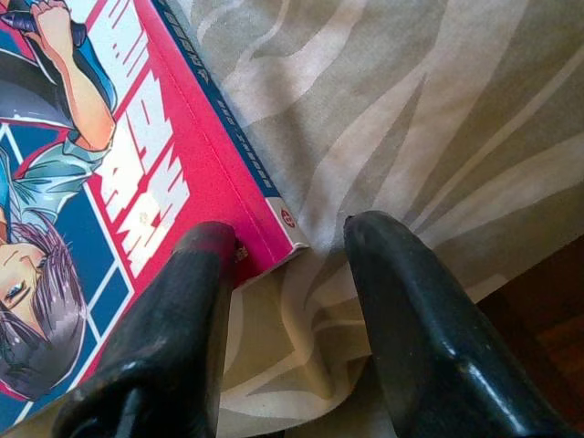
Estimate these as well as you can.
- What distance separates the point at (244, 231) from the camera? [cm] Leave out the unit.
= 10.2
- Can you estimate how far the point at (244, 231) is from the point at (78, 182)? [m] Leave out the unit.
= 0.069
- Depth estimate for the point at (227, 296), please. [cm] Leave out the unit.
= 9.5
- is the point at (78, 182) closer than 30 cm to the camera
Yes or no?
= yes
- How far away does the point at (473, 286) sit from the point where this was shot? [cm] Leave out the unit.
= 10.7
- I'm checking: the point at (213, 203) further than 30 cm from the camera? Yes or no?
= no
